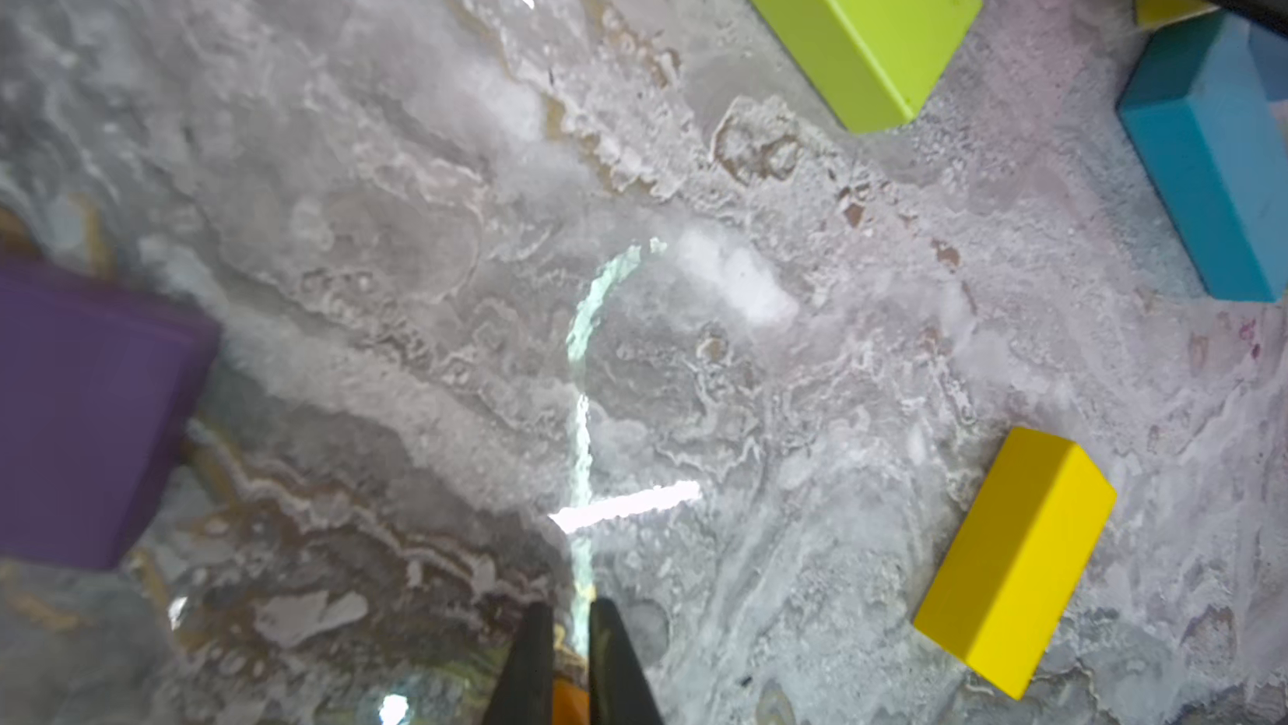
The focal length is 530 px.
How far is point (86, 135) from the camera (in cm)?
6.8
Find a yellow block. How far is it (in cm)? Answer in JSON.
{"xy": [1006, 580], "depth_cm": 13.2}
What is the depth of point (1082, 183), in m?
0.147
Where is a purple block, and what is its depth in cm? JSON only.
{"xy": [20, 379], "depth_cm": 5.7}
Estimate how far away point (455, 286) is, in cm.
8.7
